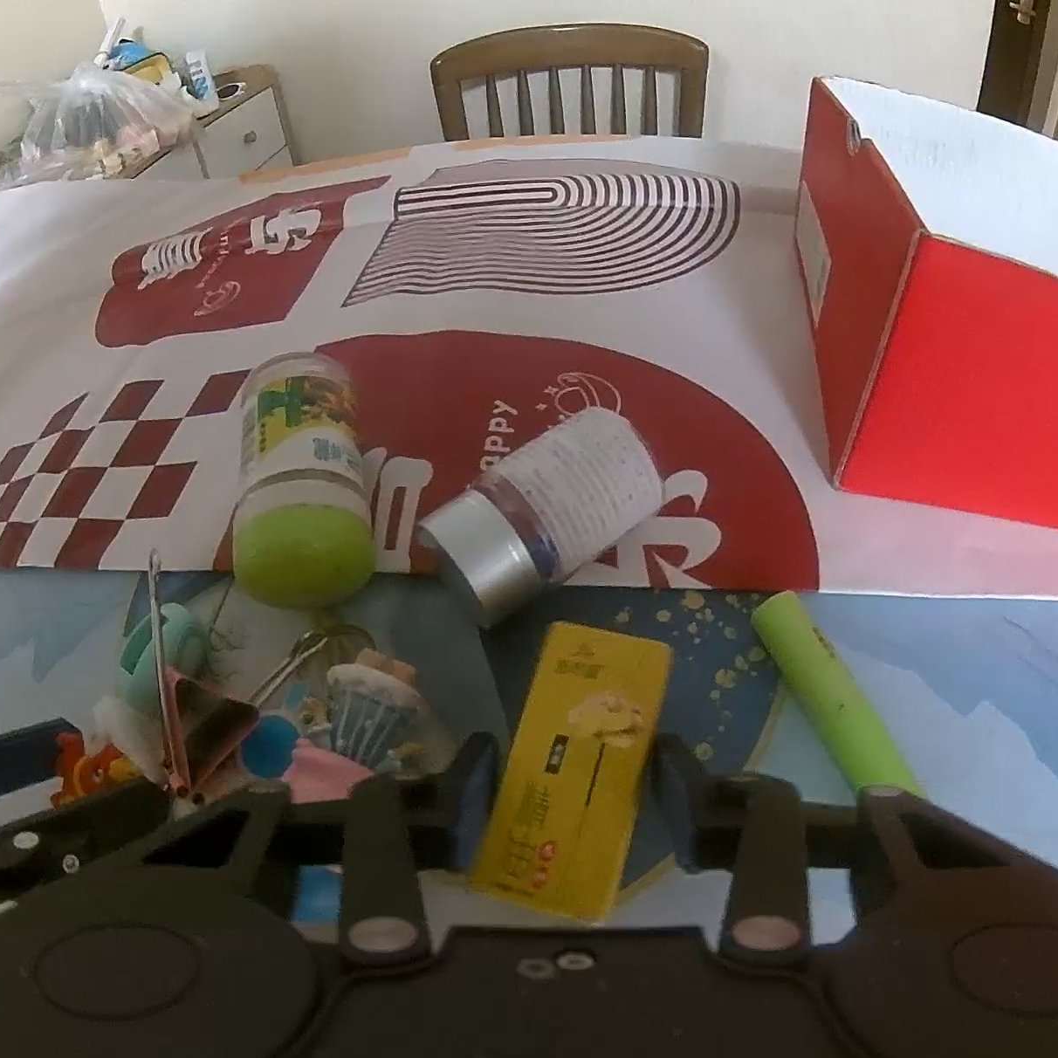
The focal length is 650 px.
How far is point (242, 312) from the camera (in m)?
0.321
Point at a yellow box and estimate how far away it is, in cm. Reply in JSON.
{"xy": [554, 848], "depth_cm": 12.4}
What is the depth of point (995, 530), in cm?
21.3
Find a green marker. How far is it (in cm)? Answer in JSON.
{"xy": [820, 683], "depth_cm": 17.1}
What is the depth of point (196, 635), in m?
0.195
